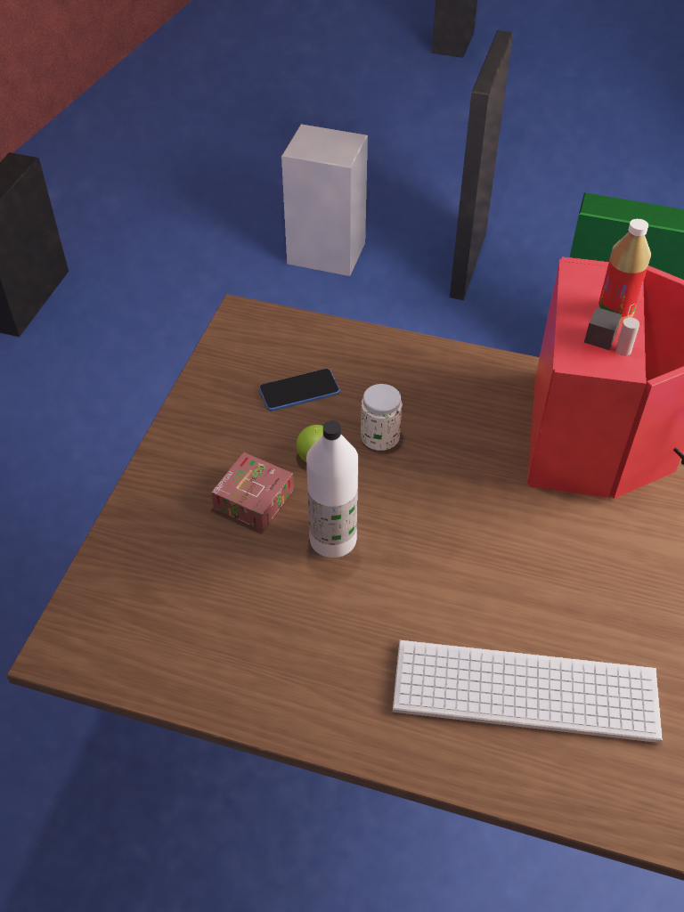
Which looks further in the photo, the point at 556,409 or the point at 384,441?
the point at 384,441

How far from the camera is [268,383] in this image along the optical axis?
6.971ft

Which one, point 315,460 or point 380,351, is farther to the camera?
point 380,351

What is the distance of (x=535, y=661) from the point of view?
168.5cm

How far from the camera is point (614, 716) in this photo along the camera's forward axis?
1.620 meters

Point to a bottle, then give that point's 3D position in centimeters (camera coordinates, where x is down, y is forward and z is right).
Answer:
(332,492), at (6.3, 169.6, -1.6)

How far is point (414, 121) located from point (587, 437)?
3.015 m

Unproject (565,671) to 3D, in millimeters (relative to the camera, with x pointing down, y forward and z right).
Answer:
(362, 1672, 374)

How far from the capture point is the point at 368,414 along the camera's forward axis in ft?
6.366

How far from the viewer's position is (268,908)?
2288 millimetres

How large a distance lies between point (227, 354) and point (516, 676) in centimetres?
96.1

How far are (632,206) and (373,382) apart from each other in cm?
124.1

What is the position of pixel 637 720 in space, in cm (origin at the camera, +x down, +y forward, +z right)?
(42.9, 161.7, 47.9)

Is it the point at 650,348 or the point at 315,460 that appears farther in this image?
the point at 650,348

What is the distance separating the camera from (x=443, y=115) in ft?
14.726

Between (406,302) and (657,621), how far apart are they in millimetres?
2111

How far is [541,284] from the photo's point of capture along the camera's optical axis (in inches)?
146.65

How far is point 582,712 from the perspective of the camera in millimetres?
1625
